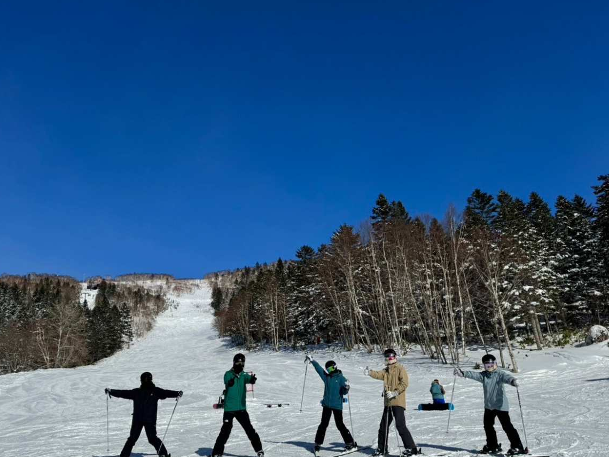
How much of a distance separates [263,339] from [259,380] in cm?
4731

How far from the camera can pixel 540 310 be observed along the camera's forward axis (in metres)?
36.2

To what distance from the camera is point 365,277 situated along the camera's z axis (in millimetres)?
44187

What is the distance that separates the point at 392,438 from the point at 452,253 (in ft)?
79.6

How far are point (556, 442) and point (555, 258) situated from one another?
40.2 metres

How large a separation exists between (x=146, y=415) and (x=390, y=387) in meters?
4.68

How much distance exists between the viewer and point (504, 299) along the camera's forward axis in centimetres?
2909

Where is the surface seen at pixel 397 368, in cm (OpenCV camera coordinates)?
(171, 260, 814)

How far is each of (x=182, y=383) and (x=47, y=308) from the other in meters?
57.9

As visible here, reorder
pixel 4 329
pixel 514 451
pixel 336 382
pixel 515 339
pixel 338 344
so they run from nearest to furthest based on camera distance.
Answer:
pixel 514 451, pixel 336 382, pixel 515 339, pixel 338 344, pixel 4 329

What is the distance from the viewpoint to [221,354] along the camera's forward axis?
66.9 metres

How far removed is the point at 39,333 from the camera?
5170 cm

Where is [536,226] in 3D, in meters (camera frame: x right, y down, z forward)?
(24.35, -0.12, 46.99)

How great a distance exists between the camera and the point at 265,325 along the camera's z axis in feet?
212

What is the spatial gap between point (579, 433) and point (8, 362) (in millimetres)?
65645

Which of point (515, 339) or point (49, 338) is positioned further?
point (49, 338)

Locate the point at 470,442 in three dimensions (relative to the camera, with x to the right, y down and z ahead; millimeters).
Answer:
(3434, 4424, 9025)

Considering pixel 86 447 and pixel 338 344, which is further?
pixel 338 344

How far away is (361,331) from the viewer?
1908 inches

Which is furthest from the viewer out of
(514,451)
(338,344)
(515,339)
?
(338,344)

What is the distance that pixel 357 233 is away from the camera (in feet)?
141

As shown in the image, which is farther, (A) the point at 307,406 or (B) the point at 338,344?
(B) the point at 338,344

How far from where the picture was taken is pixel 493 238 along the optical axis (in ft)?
97.3
